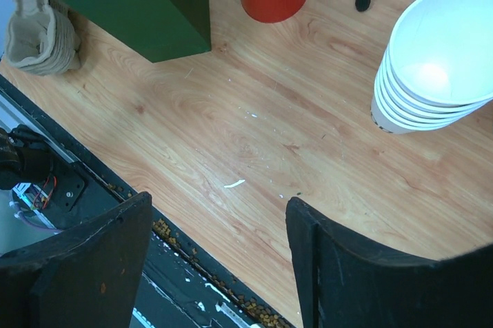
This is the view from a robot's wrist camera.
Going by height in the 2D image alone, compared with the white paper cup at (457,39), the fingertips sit lower.
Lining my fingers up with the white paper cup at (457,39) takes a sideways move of 16.7 cm to the right.
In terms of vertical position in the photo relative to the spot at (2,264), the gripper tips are further up.
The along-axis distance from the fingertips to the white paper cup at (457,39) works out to 12.0 cm.
